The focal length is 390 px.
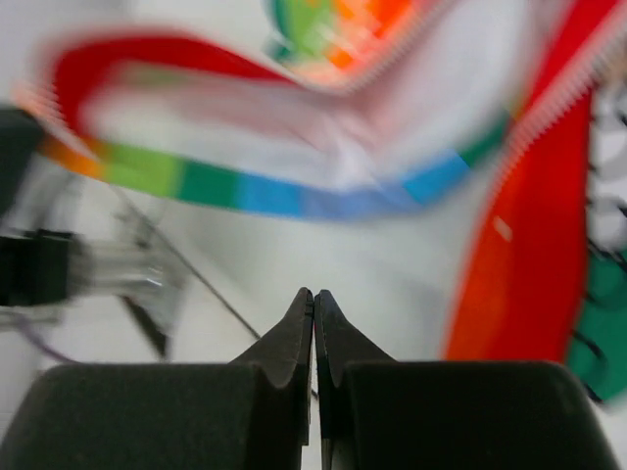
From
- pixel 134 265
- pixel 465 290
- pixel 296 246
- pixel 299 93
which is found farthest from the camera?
pixel 134 265

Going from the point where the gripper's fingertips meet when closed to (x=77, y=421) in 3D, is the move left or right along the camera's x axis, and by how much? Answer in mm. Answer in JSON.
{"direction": "left", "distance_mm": 17}

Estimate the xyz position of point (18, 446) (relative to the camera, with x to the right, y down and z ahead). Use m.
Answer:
(-0.023, 0.016, 0.030)

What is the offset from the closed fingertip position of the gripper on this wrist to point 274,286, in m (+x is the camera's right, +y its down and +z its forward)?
(-0.035, 0.018, 0.178)

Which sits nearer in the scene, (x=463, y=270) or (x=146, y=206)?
(x=463, y=270)

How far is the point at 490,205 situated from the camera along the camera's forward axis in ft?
0.664

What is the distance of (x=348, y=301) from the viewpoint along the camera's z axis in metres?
0.275

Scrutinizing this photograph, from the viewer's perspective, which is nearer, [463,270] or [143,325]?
[463,270]

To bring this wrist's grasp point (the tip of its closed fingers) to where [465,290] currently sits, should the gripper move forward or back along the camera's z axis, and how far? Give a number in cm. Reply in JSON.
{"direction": "forward", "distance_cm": 5.9}

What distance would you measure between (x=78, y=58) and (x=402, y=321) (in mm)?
225

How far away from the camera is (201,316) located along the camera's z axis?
0.393 metres

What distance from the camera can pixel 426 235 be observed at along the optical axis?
0.779 feet

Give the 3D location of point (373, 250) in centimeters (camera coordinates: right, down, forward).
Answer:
(3.8, 0.9, 26.2)

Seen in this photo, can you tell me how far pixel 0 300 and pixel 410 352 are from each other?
36.0cm

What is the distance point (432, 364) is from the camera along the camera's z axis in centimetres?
3.4

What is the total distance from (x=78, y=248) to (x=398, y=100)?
35.9cm

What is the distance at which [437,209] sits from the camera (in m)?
0.233

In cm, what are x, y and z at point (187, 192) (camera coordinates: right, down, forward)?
(-7.3, -2.5, 21.5)

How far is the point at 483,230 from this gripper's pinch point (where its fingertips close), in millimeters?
109

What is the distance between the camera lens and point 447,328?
22.3cm

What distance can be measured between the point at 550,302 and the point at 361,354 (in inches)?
5.29

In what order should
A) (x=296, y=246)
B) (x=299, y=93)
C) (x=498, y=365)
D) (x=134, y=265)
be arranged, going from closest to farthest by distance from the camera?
(x=498, y=365) → (x=299, y=93) → (x=296, y=246) → (x=134, y=265)

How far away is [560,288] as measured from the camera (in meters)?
0.173

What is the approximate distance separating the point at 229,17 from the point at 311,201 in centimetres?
23.5

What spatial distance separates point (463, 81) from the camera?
20.0cm

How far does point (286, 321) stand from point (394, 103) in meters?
0.175

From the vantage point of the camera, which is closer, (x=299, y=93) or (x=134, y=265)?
(x=299, y=93)
